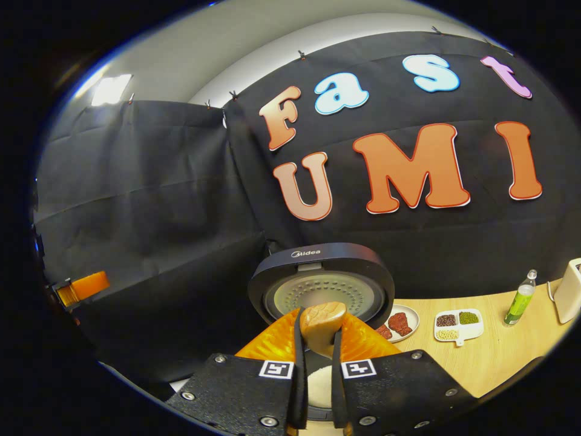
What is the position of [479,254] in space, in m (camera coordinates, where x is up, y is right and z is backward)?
(-0.129, 0.581, -0.376)

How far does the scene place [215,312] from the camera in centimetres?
77.2

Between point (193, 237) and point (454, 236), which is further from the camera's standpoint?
point (193, 237)

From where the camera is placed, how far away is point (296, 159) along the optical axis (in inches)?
29.71

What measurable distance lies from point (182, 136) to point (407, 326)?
1.292 m

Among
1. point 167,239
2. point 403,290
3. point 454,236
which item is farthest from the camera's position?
point 167,239

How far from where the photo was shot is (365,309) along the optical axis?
271 millimetres

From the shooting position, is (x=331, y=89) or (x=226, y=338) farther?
(x=226, y=338)

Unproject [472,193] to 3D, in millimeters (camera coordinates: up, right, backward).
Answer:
(88, 524, -373)

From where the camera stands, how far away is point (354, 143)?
0.585 metres

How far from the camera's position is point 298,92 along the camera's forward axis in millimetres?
669

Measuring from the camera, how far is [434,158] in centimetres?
43.2

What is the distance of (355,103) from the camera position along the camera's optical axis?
54.3cm

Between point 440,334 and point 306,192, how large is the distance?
72.7 centimetres

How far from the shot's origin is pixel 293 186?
2.619 feet

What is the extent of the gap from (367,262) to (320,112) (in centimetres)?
67.5

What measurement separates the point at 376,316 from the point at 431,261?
388 millimetres

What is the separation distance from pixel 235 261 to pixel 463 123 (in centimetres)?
114.8

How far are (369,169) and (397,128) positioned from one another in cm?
18.7

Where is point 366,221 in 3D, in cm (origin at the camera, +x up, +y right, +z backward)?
(-1.5, 25.9, -62.6)

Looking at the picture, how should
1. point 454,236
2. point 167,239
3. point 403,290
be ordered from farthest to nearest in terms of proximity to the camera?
1. point 167,239
2. point 403,290
3. point 454,236

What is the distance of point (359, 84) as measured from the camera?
508 millimetres

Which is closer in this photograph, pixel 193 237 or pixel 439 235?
pixel 439 235
